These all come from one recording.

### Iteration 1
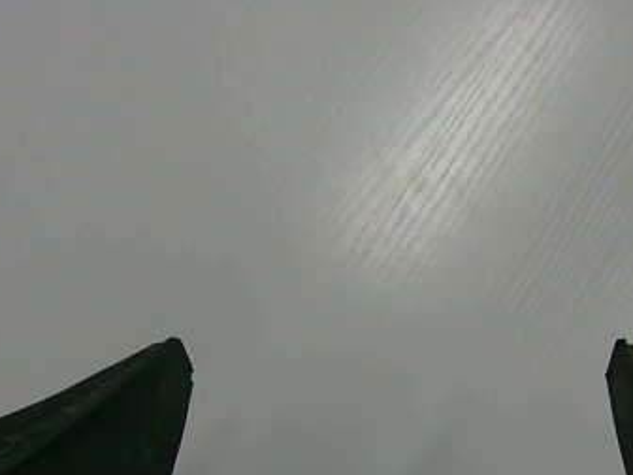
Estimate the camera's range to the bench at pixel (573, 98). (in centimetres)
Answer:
35.6cm
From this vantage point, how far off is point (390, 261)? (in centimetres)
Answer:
35.3cm

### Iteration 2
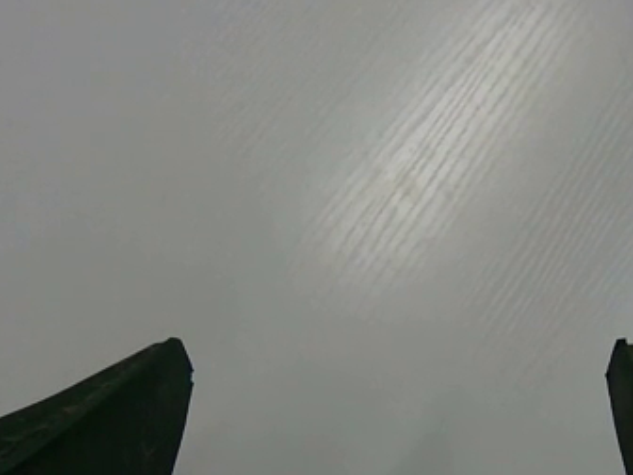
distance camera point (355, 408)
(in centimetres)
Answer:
34.7cm
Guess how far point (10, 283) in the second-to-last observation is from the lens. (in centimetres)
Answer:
36.2cm

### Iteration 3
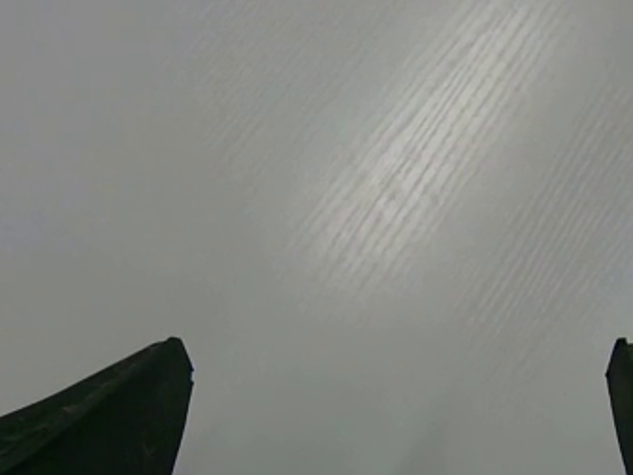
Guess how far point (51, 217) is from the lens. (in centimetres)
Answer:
36.1cm

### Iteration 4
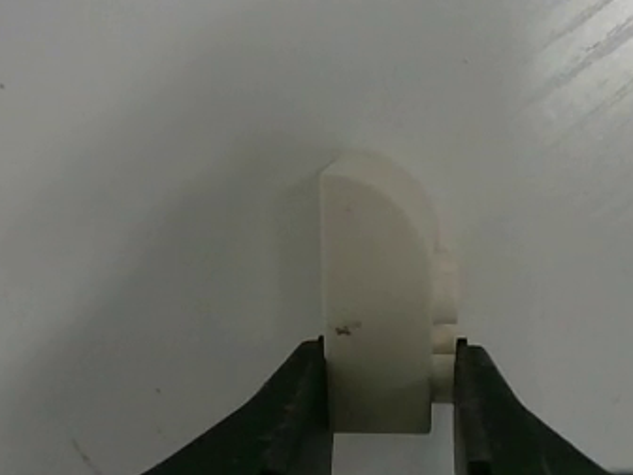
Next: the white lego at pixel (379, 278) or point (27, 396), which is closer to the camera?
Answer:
The white lego at pixel (379, 278)
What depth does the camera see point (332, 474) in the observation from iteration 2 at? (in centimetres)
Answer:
34.4cm
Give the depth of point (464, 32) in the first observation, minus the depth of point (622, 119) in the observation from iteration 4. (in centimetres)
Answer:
22.3cm
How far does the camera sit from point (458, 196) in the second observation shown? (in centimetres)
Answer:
35.6cm
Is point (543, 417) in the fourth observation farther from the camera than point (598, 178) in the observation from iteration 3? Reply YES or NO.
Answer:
NO
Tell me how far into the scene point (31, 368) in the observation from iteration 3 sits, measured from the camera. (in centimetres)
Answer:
35.3cm
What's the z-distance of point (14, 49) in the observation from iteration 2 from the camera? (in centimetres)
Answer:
37.1cm
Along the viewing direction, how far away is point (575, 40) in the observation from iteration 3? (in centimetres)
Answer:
36.7cm
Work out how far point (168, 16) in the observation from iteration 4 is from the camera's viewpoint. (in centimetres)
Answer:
15.4cm
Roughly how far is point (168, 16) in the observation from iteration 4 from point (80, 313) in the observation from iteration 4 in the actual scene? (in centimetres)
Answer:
6.8cm
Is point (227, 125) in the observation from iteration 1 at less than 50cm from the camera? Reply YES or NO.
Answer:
YES
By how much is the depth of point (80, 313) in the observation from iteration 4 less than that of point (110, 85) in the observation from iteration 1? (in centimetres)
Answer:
19.6cm
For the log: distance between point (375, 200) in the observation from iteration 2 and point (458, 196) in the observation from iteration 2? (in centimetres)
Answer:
4.1cm
